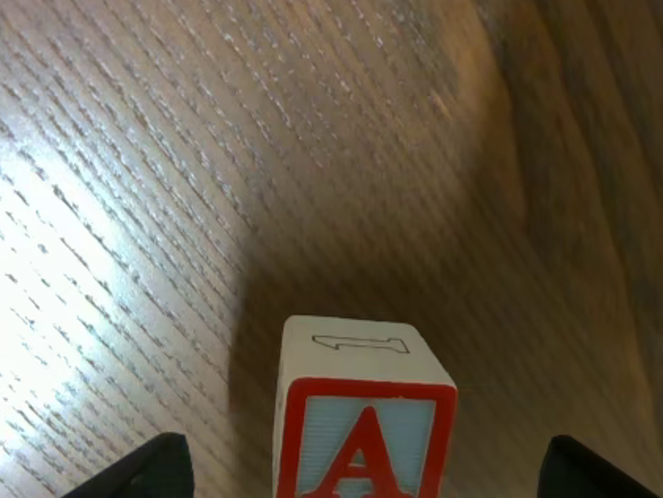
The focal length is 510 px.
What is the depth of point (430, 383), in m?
0.09
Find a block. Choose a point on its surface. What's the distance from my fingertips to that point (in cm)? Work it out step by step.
Where the fingertips would meet: pixel (356, 461), depth ≈ 9.5 cm
Block: pixel (366, 388), depth ≈ 8.7 cm
Forward = object depth − fingertip depth = 8.7 − 9.5 = -0.8 cm
Right of the fingertips ≈ 0.2 cm
Down from the fingertips ≈ -1.5 cm
Distance = √(forward² + right² + down²) = √((-0.8)² + 0.2² + (-1.5)²) = 1.7 cm
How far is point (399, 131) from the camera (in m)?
0.11
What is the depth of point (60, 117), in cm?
9.5
